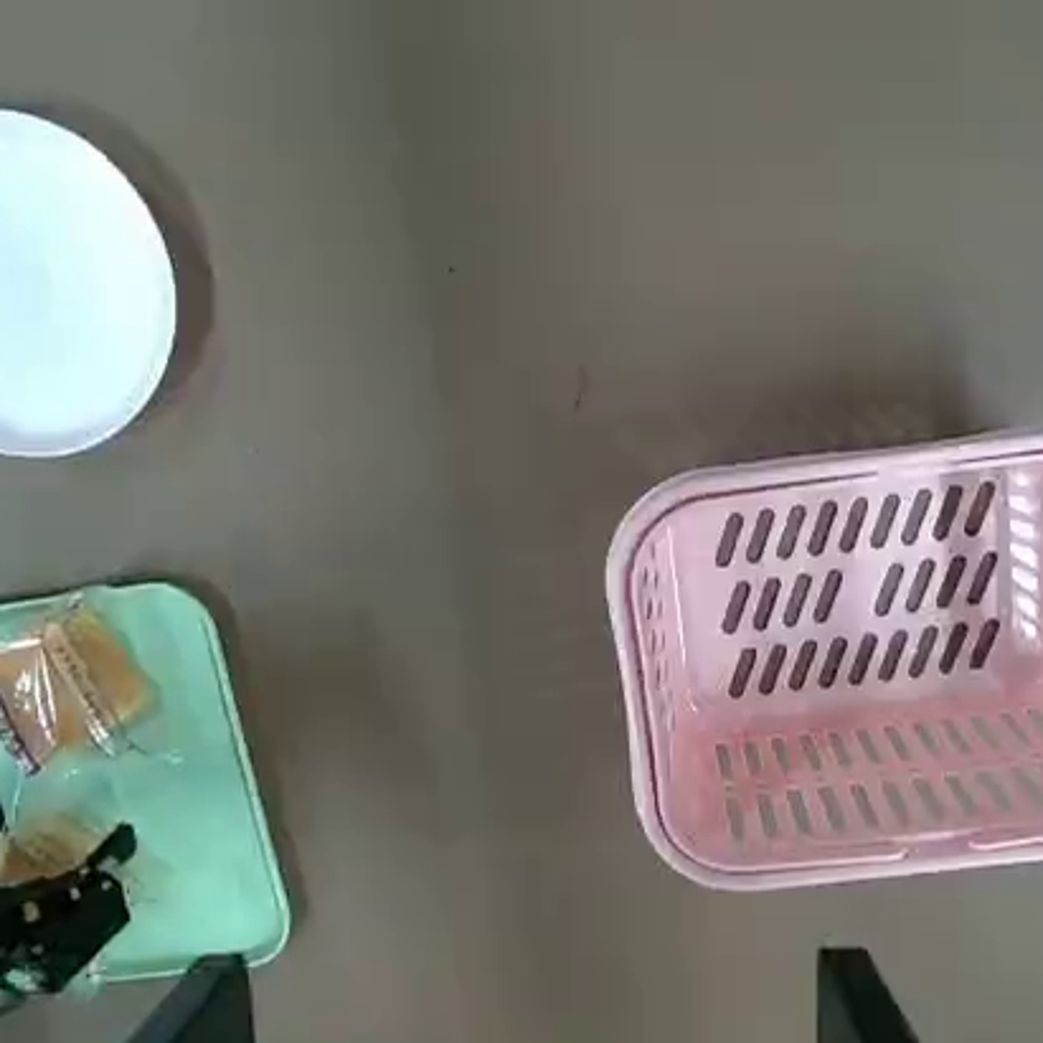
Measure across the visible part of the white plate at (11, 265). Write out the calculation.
Physical span ≈ 18.5 cm
Edge pixels: (12, 112), (12, 452)
Span in the image = 452 - 112 = 340 px
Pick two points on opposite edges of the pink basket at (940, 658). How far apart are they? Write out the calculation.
Physical span ≈ 19.5 cm
Edge pixels: (915, 450), (963, 866)
Span in the image = sqrt((963 - 915)^2 + (866 - 450)^2) = 419 px
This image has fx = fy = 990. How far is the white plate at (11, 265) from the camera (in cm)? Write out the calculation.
Distance = focal length * physical span / span in the image = 990 * 18.5 / 340 = 53.9 cm
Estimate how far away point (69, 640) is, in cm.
56.6
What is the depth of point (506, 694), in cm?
61.0
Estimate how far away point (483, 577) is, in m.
0.592
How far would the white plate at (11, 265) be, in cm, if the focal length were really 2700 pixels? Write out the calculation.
Distance = focal length * physical span / span in the image = 2700 * 18.5 / 340 = 146.9 cm
